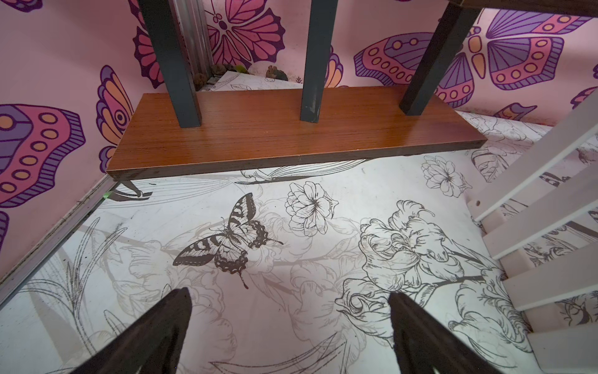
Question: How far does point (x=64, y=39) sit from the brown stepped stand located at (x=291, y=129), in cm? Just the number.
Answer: 25.4

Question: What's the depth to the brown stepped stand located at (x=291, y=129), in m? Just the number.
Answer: 0.273

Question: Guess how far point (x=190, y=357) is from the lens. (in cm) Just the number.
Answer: 13.9

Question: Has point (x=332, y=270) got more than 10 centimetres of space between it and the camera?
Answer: yes

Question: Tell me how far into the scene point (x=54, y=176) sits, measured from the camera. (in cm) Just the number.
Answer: 23.2

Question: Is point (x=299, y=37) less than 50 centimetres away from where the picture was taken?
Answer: yes

